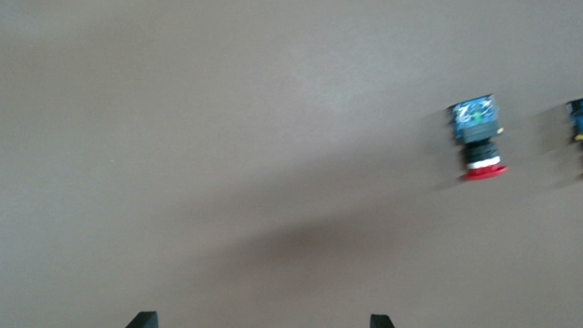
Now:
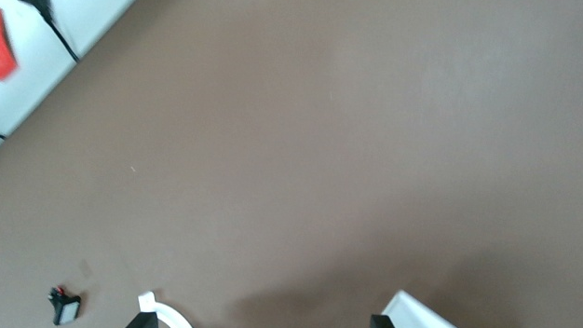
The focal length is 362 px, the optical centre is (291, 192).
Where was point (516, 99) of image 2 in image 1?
[265, 209]
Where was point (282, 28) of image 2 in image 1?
[70, 81]
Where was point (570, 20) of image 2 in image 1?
[311, 157]
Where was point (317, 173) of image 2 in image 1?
[90, 233]
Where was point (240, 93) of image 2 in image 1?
[18, 133]
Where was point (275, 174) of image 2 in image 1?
[48, 224]
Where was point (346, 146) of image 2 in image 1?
[121, 214]
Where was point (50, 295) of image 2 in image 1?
out of view
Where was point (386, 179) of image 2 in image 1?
[153, 252]
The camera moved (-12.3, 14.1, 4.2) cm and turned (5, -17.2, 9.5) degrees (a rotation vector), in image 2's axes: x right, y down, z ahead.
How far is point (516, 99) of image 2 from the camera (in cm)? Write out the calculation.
Same point in image 1: (265, 209)
Lens distortion: small
Corrected for the turn = (265, 209) rotated by (-5, 17.2, -9.5) degrees = (381, 237)
Parallax in y = 237 − 99 = 138 px
Pixels from centre = 237 − 192 = 45 px
Depth = (focal length × move down − pixels from centre × move ahead) ÷ parallax = (362 × 14.1 − 45 × 4.2) ÷ 138 = (5104.2 − 189) ÷ 138 = 4915.2 ÷ 138 = 35.6 cm
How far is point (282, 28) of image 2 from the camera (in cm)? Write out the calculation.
Same point in image 1: (70, 81)
Lens distortion: small
Corrected for the turn = (70, 81) rotated by (-5, 17.2, -9.5) degrees = (191, 150)
Parallax in y = 150 − 28 = 122 px
Pixels from centre = 150 − 192 = -42 px
Depth = (focal length × move down − pixels from centre × move ahead) ÷ parallax = (362 × 14.1 − (-42) × 4.2) ÷ 122 = (5104.2 − (-176.4)) ÷ 122 = 5280.6 ÷ 122 = 43.3 cm
